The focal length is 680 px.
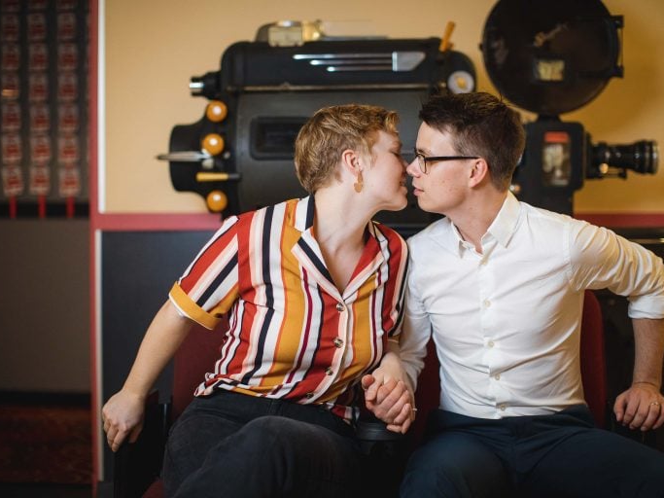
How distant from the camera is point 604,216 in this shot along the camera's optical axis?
2673 mm

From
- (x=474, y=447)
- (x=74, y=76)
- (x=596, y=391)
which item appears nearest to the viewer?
(x=474, y=447)

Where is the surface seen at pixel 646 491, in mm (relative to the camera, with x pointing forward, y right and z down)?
(1295, 606, 468)

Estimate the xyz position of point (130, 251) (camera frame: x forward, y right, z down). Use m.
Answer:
(2.76, -0.81, 0.01)

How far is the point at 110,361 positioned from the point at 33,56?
7.16 ft

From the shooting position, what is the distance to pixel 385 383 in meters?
1.41

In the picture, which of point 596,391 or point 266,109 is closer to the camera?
point 596,391

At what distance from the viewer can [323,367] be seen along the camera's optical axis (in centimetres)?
150

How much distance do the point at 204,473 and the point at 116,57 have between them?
207cm

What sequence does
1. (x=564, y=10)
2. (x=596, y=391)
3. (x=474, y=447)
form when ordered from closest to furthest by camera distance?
(x=474, y=447) → (x=596, y=391) → (x=564, y=10)

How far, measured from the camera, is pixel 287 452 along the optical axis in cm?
121

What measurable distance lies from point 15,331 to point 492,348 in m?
3.46

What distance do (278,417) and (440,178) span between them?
67 cm

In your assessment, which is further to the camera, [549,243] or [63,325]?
[63,325]

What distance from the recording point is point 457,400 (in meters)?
1.61

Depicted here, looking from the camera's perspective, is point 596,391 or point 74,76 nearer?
point 596,391

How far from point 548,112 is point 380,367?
1.22m

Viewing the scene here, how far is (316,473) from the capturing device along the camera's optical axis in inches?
49.7

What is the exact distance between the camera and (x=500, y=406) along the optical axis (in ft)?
5.05

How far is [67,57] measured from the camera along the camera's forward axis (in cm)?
398

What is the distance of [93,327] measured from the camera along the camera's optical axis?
2.79 m

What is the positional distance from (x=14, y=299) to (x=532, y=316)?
3535 mm

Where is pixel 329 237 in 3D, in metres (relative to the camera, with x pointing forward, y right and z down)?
(1.58, -0.01, -0.03)
